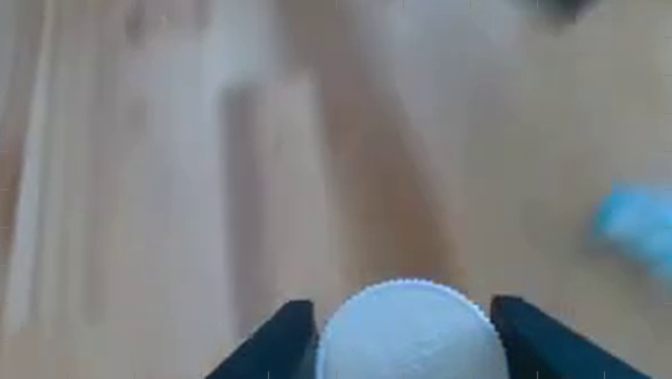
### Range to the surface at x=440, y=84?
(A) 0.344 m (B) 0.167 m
A

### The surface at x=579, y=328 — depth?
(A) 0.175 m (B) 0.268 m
B

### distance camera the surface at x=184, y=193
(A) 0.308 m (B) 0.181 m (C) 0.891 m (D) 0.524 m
A

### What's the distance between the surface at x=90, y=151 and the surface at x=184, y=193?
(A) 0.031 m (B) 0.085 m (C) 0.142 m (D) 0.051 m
D

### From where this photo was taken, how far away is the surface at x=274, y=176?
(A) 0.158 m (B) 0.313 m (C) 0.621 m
B

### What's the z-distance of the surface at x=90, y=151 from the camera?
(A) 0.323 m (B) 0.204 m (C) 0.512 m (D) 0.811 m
A

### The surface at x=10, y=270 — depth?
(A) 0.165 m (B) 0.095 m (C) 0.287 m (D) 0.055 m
C

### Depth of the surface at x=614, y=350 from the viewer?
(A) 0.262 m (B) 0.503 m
A

